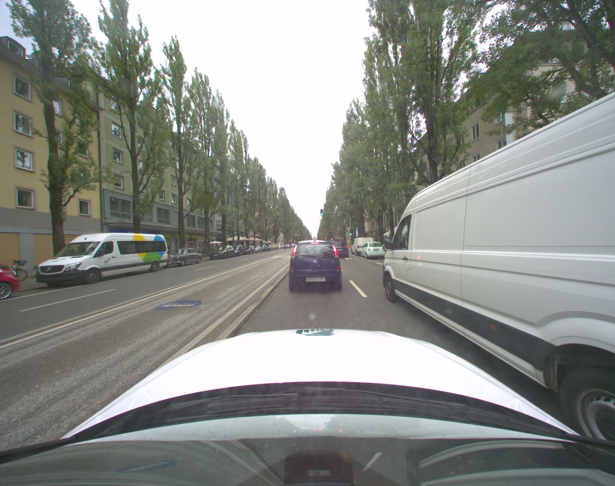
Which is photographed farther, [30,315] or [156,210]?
[156,210]

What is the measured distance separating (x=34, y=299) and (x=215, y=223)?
45.1 m

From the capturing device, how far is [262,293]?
667cm

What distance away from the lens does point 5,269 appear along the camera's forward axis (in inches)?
326

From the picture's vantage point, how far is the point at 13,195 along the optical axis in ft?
56.0

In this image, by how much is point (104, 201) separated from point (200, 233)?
19793 millimetres

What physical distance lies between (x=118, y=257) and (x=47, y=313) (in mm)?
7896

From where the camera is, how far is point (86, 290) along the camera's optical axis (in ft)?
30.1

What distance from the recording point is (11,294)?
8.30 m

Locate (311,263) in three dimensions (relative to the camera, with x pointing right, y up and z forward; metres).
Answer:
(0.00, -0.65, 6.94)

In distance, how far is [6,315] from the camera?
225 inches

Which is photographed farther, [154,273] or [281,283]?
[154,273]

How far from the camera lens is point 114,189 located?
1014 inches

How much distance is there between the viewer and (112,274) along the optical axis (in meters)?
12.2

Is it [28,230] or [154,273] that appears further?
[28,230]

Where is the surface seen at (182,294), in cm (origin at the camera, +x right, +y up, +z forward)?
(-377, -151, 674)

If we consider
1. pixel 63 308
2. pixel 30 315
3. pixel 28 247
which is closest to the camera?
pixel 30 315

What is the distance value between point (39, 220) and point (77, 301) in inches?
750

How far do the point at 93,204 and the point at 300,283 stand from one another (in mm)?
27481

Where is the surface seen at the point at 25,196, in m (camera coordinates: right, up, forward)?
(-22.82, 3.52, 18.37)

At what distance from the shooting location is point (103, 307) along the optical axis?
6117 mm

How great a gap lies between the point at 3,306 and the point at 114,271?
5541 mm

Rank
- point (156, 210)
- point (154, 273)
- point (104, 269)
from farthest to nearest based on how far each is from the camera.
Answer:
point (156, 210), point (154, 273), point (104, 269)
